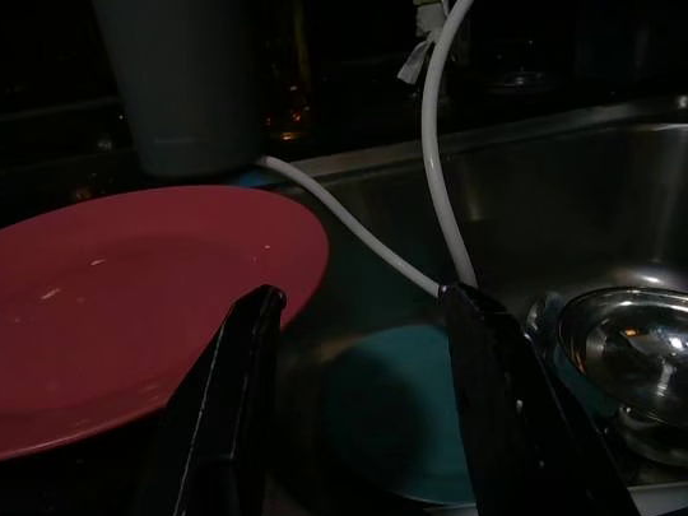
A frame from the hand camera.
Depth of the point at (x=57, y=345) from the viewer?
The camera is 236 mm from the point at (x=57, y=345).

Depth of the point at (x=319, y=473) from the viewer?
The camera is 407 mm from the point at (x=319, y=473).

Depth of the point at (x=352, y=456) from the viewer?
The camera is 415 mm from the point at (x=352, y=456).

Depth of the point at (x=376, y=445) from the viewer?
The camera is 430 mm from the point at (x=376, y=445).

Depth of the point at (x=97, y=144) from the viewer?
The camera is 515 mm from the point at (x=97, y=144).

